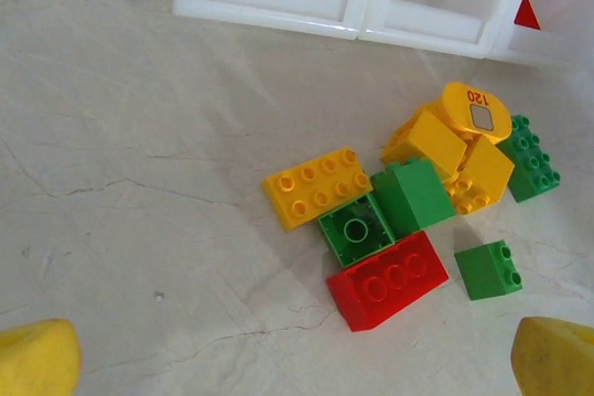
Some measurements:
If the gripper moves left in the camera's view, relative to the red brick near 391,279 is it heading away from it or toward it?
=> Away from it.
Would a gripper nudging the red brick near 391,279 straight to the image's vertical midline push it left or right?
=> Left.
